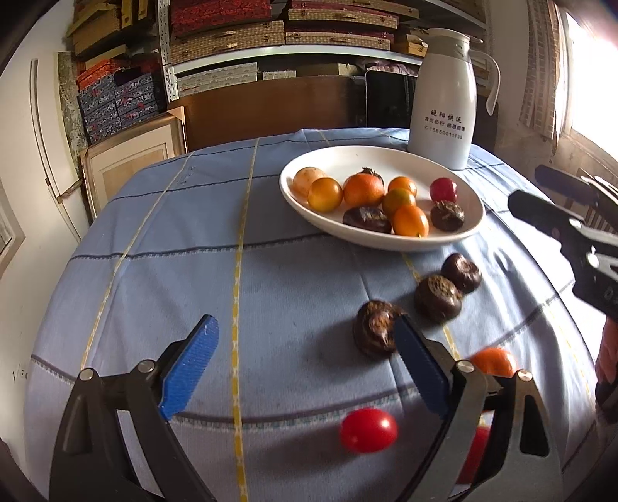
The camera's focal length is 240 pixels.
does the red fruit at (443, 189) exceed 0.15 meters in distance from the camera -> Yes
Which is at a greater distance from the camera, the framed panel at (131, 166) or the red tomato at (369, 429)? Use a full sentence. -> Comparing how far the framed panel at (131, 166) and the red tomato at (369, 429) are from the camera, the farther is the framed panel.
